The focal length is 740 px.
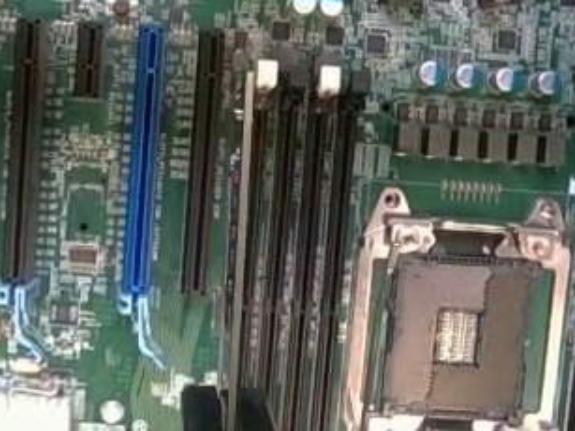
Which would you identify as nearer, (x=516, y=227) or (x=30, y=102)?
(x=30, y=102)

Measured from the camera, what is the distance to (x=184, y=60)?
251 millimetres

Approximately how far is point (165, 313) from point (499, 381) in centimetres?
12.2

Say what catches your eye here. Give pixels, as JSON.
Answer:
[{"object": "ram", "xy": [242, 220]}]

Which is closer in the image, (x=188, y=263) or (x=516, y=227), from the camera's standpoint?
(x=188, y=263)

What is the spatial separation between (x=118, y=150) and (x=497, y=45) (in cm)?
13.7

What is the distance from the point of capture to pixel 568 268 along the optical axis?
0.924 feet

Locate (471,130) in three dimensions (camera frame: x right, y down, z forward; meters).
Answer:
(0.062, -0.030, 0.266)

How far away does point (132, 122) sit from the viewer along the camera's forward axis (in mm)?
247

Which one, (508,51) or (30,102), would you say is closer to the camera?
(30,102)

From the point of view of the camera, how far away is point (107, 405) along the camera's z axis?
0.844 ft

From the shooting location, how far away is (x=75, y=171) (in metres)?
0.248

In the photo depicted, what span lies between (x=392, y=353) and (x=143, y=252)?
9.6cm

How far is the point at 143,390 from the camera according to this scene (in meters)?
0.260

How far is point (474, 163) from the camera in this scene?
0.893 feet

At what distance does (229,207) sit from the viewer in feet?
0.847

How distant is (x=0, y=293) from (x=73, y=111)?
67 mm

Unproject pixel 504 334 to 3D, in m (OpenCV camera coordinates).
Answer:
(0.076, 0.042, 0.279)
